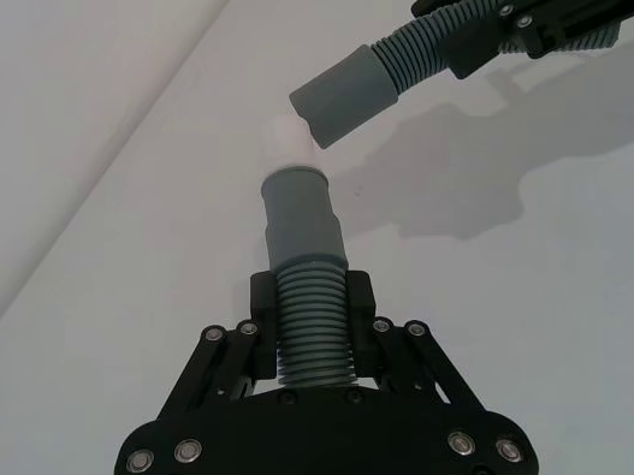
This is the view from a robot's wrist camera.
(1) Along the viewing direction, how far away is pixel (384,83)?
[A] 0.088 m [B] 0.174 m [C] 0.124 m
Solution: B
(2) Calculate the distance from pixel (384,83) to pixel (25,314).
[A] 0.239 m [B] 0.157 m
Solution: A
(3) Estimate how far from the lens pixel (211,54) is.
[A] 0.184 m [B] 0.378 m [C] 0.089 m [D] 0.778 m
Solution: B
